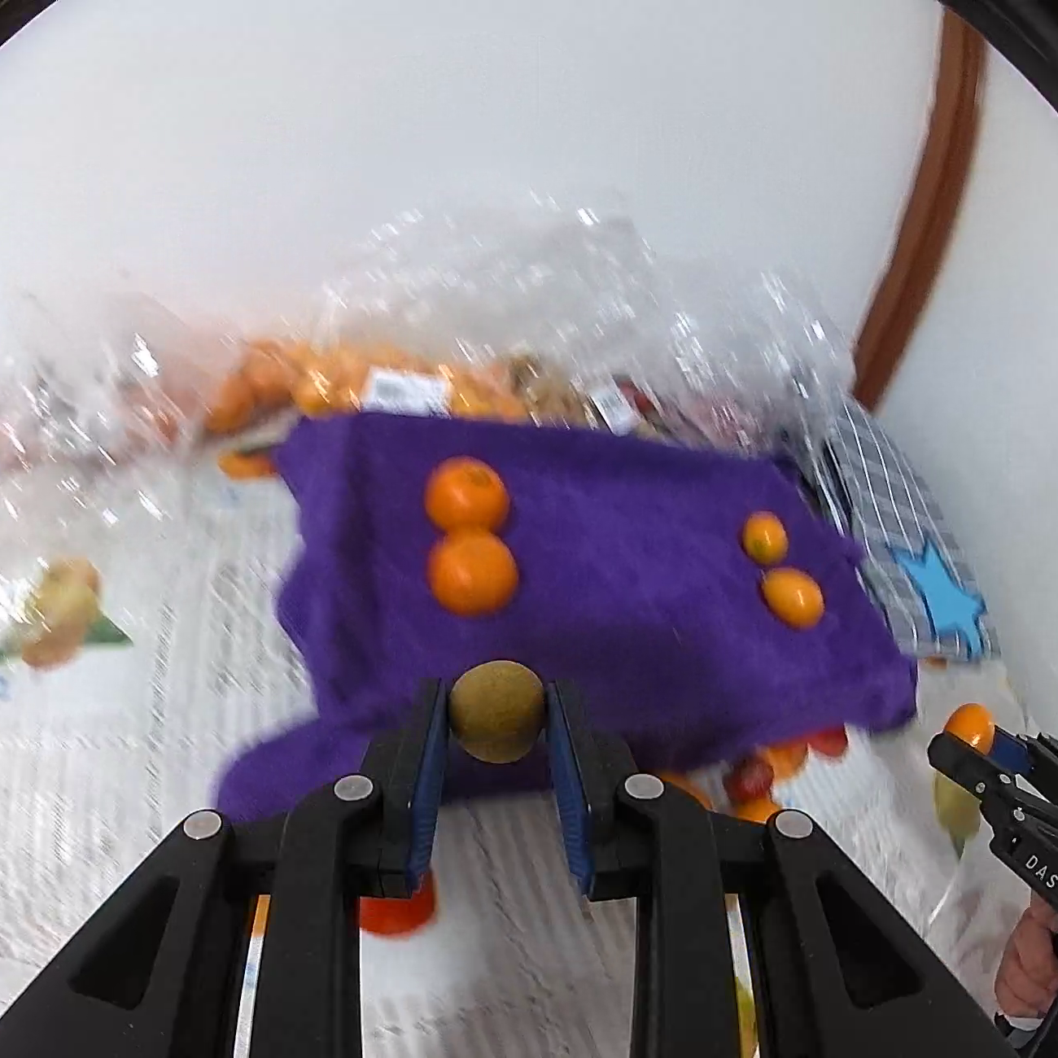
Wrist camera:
Does a 8 centimeters opening suffice to grasp the large orange @ x=469, y=567 across its width? Yes or no?
Answer:
Yes
What's nearer the camera in this picture, the large orange @ x=469, y=567 or the small brownish-green fruit @ x=496, y=699?
Answer:
The small brownish-green fruit
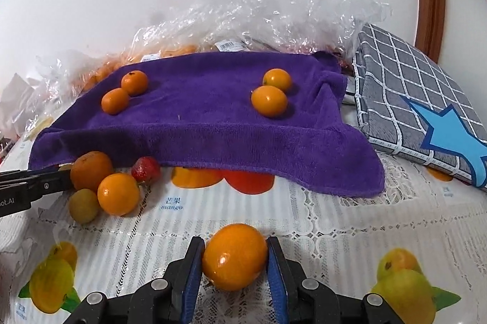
Does a 8.2 centimeters opening suffice to grasp the small orange @ x=234, y=257 across its width? Yes or no?
Answer:
Yes
What's nearer the camera in this picture, the purple towel @ x=195, y=116 or the small orange @ x=234, y=257?
Answer:
The small orange
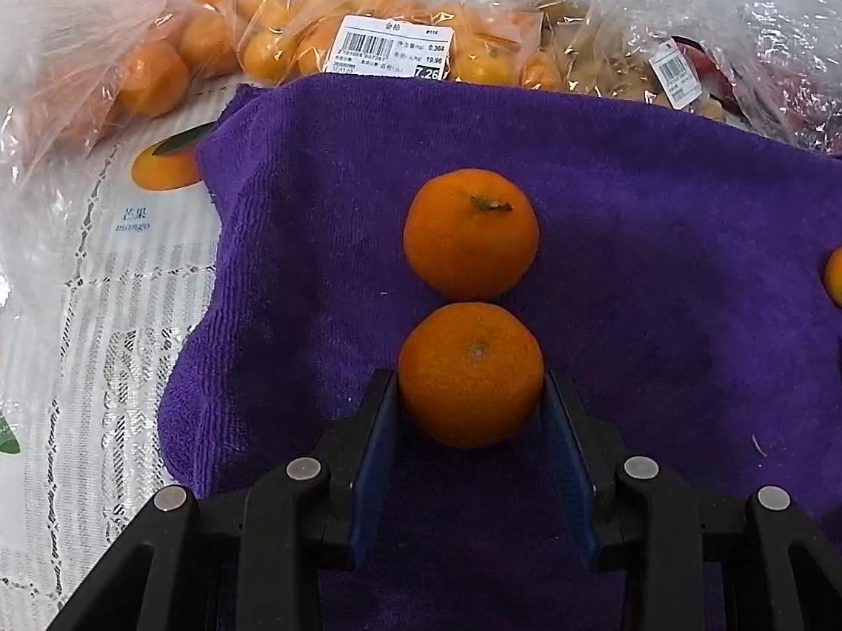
What's nearer the camera in this picture, the small orange @ x=471, y=365 or the large orange @ x=471, y=231?
Answer:
The small orange
